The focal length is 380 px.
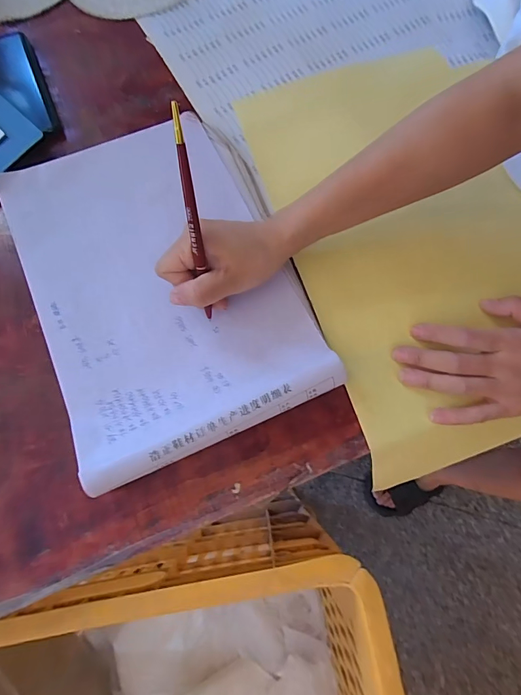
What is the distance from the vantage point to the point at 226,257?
0.962 ft

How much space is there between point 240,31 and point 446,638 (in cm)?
130.4

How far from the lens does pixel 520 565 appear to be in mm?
1044

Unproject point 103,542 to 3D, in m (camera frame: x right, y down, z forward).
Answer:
(-0.119, 0.144, 0.307)

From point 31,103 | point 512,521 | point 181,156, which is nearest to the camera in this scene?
point 181,156

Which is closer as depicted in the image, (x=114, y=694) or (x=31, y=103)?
(x=31, y=103)

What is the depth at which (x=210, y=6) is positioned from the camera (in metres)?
0.434

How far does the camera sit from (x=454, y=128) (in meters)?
0.267

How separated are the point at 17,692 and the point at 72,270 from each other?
19.13 inches

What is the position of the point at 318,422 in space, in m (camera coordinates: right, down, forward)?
(0.048, 0.059, 0.327)

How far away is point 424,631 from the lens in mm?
1006

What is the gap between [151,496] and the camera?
31.3 centimetres

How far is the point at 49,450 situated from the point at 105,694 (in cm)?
42.8

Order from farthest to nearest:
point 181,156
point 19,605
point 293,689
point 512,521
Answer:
point 512,521
point 293,689
point 19,605
point 181,156

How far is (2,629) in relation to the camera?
0.306 meters

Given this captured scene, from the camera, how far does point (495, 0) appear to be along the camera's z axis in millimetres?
418

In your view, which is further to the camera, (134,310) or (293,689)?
(293,689)

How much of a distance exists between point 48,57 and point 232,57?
219 millimetres

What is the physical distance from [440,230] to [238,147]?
0.224 meters

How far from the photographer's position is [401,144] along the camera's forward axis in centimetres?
28.1

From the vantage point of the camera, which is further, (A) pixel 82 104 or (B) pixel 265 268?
(A) pixel 82 104

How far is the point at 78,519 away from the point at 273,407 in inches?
6.78

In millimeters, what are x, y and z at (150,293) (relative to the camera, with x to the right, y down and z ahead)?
(-99, -51, 343)
